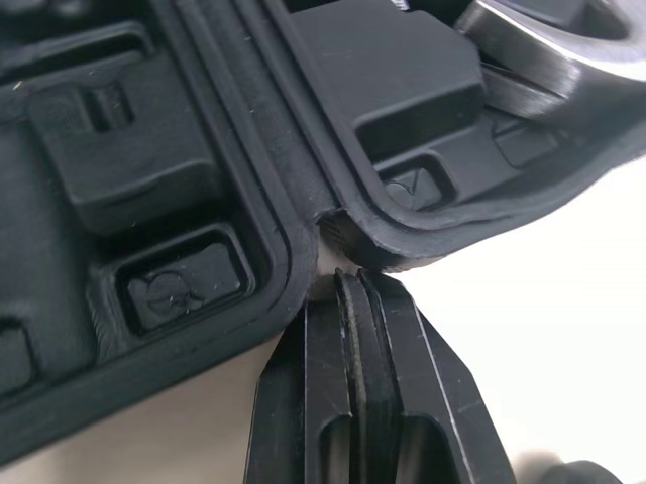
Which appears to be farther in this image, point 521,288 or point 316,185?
point 521,288

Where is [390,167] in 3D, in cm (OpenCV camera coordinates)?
(1.6, -1.9, 9.8)

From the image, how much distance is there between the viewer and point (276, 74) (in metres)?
0.088

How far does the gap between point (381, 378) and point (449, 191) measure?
0.055 m

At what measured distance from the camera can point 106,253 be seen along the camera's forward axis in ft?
0.275

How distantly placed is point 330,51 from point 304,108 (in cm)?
1.9

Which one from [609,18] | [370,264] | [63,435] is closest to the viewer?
[63,435]

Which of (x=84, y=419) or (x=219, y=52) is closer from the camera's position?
(x=84, y=419)

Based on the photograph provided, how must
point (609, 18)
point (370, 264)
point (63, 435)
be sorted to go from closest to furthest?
1. point (63, 435)
2. point (370, 264)
3. point (609, 18)

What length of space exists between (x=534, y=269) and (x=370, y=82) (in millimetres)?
69

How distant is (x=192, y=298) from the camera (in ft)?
0.277

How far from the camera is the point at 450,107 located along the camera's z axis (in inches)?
4.00

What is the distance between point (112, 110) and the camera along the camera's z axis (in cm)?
8.8

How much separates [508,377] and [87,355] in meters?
0.097

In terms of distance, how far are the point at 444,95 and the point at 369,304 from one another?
0.189 ft

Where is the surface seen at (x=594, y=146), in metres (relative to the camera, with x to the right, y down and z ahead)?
(0.070, -0.025, 0.100)

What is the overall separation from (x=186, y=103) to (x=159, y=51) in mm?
16

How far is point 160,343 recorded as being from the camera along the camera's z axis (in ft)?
0.228

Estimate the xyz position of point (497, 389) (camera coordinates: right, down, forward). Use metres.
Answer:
(0.044, 0.037, 0.099)

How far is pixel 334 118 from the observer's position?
8.6 cm

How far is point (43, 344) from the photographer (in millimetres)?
74

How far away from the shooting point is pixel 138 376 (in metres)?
0.067

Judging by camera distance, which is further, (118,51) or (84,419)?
(118,51)
